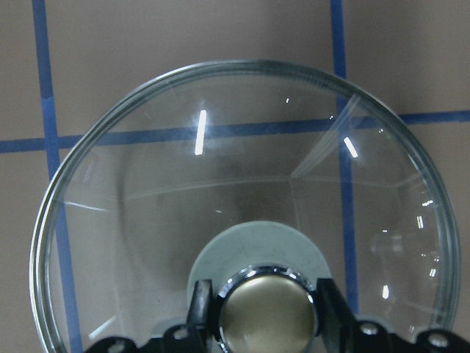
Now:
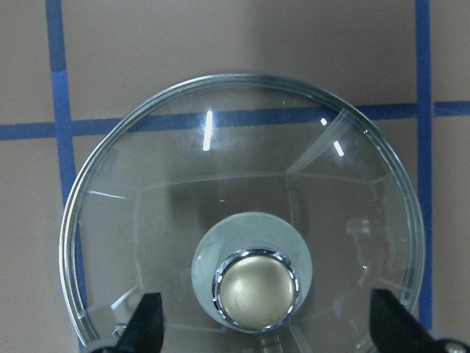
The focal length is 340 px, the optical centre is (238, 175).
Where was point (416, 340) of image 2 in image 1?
on the gripper
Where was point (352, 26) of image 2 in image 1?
[282, 58]
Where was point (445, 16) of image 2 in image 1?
[359, 49]
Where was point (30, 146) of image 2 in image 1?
[25, 157]
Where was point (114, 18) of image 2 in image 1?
[91, 55]
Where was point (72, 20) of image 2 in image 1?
[57, 57]
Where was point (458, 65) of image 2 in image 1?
[371, 88]
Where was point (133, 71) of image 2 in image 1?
[106, 97]
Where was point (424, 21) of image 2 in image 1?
[341, 53]
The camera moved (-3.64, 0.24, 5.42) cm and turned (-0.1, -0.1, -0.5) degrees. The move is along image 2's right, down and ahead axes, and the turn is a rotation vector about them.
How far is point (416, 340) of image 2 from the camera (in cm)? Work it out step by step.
Match in image 1: it moves with the camera, so can't triangulate
Depth ≈ 10.9 cm
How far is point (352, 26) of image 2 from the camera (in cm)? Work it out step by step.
Match in image 1: (282, 58)
Lens distortion: small
With the camera's turn undone = (282, 58) rotated by (0.1, 0.1, 0.5) degrees = (284, 58)
Parallax in x = 284 − 352 = -68 px
Pixels from centre = 284 − 238 = 46 px
Depth = (focal length × move right − pixels from centre × move ahead) ÷ parallax = (340 × (-3.64) − 46 × 5.42) ÷ (-68) = (-1237.6 − 249.32) ÷ (-68) = -1486.92 ÷ (-68) = 21.9 cm
